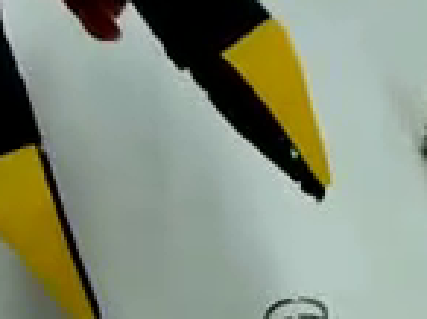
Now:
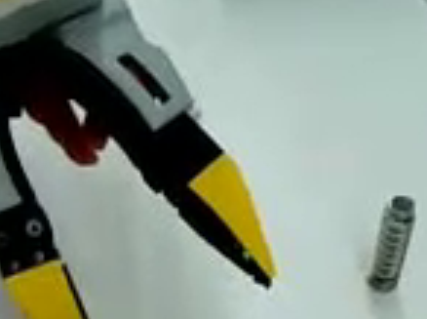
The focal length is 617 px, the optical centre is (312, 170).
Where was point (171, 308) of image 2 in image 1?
[196, 186]
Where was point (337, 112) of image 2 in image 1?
out of view
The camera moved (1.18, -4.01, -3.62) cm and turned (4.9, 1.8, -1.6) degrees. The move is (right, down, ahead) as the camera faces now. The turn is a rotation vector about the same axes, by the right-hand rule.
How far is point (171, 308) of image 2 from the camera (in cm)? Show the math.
Match in image 1: (196, 186)
Lens distortion: too large to triangulate
Depth by eye ~ 28.8 cm
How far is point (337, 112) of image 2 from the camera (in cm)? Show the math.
Match in image 1: out of view, so can't triangulate
Depth by eye ~ 40.6 cm
